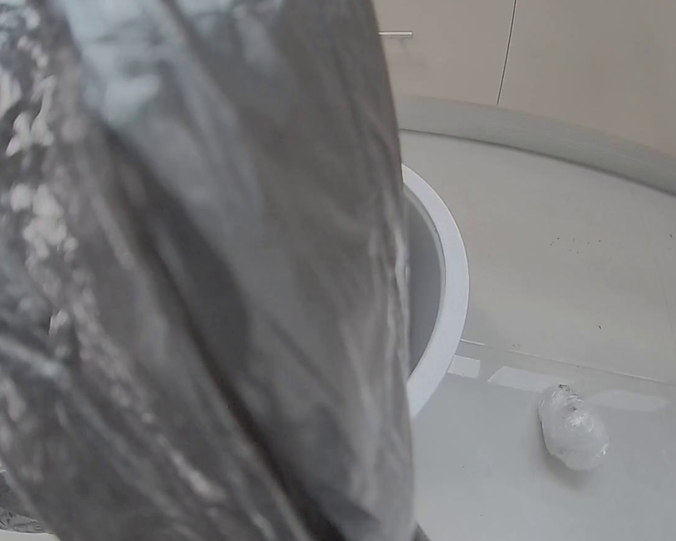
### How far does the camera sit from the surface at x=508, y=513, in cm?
25.4 centimetres

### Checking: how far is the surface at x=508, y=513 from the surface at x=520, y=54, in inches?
24.8 inches

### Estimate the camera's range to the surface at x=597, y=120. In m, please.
0.435 metres

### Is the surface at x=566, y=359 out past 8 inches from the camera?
Yes

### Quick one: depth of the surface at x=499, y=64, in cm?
44.1 centimetres

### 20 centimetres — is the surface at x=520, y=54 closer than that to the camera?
No

